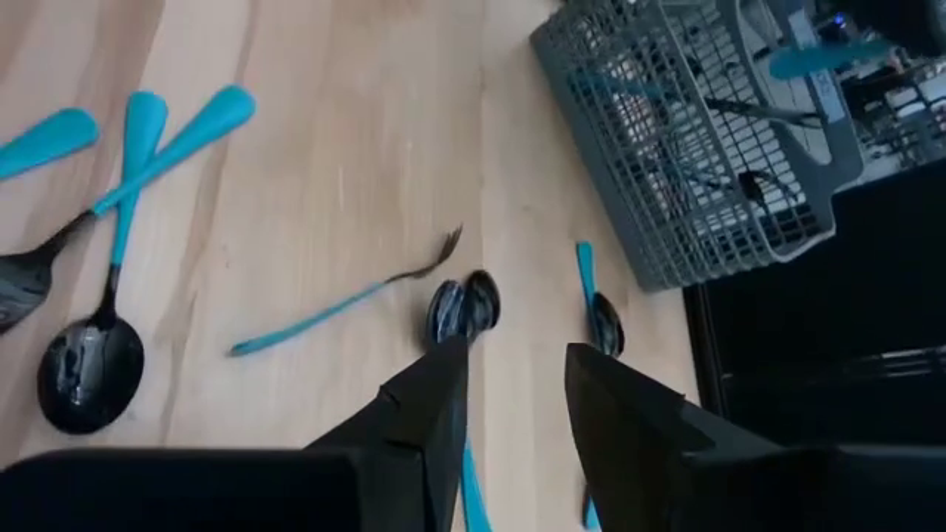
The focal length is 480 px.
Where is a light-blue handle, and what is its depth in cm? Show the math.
Location: (64, 133)
Edge pixels: (36, 124), (51, 159)
Apparent size = √((51 - 36)² + (159 - 124)²) = 38 px
Actual size ≈ 1.8 cm
Depth = focal length · actual size / apparent size = 480 · 1.8 / 38 = 22.7 cm
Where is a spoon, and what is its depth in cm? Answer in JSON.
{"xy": [225, 113], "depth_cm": 27.5}
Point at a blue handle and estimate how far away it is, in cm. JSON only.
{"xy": [257, 345], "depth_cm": 24.9}
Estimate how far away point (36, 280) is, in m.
0.20
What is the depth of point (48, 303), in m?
0.20
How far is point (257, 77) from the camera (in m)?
0.30
